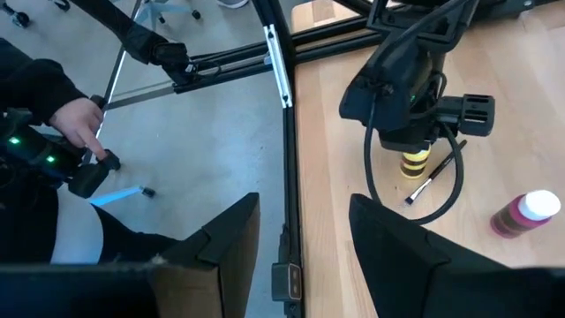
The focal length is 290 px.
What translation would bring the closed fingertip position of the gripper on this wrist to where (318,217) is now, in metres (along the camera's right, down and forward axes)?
(0.047, 0.076, 0.338)

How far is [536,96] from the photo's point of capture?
1.390ft

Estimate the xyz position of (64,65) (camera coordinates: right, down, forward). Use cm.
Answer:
(-201.6, -84.7, 265.0)

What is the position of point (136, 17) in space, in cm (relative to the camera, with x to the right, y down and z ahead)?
(-121.4, -116.9, 238.7)

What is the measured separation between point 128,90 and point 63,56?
3.948 feet

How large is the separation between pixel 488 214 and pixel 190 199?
1.41 metres

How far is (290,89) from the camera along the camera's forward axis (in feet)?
1.86

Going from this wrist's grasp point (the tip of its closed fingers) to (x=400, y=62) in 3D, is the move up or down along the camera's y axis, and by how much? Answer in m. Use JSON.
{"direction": "up", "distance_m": 0.099}

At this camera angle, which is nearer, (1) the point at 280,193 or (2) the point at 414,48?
(2) the point at 414,48

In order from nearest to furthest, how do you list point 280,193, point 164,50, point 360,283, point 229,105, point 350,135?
point 360,283
point 350,135
point 164,50
point 280,193
point 229,105

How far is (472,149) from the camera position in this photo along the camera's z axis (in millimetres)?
418

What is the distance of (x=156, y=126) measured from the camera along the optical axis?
6.206 feet

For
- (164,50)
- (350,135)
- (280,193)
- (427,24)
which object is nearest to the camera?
(427,24)

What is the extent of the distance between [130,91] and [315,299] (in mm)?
2237

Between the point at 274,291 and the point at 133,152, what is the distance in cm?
177.0

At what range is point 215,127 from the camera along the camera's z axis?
5.659ft

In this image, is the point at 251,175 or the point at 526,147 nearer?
the point at 526,147

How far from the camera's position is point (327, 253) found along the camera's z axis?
0.42 meters

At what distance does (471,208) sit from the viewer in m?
0.39

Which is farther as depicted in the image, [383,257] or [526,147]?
[526,147]

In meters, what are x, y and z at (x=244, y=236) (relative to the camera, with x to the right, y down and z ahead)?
(-0.010, 0.021, 0.077)

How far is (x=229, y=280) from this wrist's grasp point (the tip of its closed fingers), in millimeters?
50

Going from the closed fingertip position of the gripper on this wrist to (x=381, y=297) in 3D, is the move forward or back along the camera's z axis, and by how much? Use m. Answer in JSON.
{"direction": "back", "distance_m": 0.029}

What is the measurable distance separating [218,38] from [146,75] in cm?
62.2

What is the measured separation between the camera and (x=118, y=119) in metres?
2.05

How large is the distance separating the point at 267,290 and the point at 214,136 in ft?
2.96

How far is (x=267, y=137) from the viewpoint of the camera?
1.58 meters
